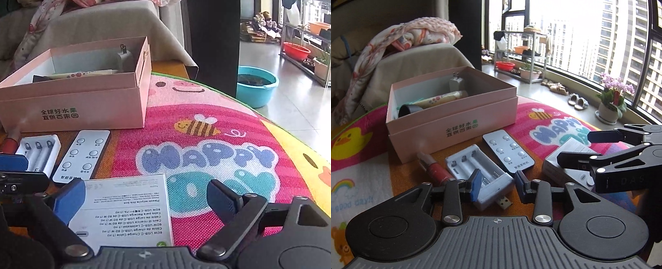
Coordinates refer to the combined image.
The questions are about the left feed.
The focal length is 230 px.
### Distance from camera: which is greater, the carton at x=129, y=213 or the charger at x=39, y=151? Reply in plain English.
Measured from the camera, the farther of the carton at x=129, y=213 and the charger at x=39, y=151 is the charger.

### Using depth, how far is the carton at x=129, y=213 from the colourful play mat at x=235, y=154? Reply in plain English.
The segment joining the carton at x=129, y=213 and the colourful play mat at x=235, y=154 has a length of 12.4cm.

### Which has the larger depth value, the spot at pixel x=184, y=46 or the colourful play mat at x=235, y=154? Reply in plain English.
Looking at the spot at pixel x=184, y=46 and the colourful play mat at x=235, y=154, the one further back is the spot at pixel x=184, y=46.

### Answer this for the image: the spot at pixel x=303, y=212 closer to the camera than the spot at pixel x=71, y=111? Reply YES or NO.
YES

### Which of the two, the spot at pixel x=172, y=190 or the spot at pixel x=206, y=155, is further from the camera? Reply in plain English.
Comparing how far the spot at pixel x=172, y=190 and the spot at pixel x=206, y=155 are from the camera, the farther is the spot at pixel x=206, y=155.

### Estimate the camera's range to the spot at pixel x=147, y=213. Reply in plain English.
Along the camera's viewing axis, the spot at pixel x=147, y=213 is 13.8cm out.

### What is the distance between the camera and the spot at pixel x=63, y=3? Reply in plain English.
From the viewpoint of this photo, the spot at pixel x=63, y=3 is 45.7cm away.

